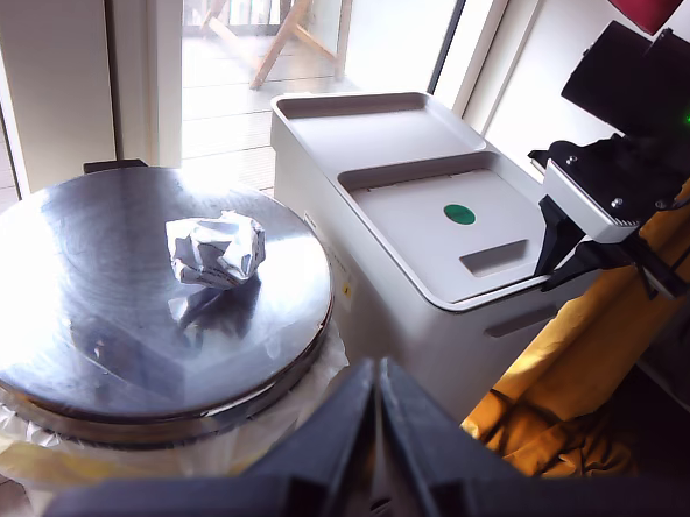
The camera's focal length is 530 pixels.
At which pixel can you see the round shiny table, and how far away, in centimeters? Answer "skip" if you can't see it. <83, 324>, 38 cm
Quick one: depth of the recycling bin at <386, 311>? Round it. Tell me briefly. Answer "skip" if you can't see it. The distance between the lens and the recycling bin at <386, 311> is 50 cm.
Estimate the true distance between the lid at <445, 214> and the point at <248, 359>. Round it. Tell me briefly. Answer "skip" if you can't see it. The real-world distance between the lid at <445, 214> and the point at <248, 359> is approximately 29 cm.
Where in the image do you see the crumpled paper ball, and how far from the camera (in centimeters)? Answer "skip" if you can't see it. <216, 249>, 41 cm
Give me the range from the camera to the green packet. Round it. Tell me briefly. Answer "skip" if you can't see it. skip
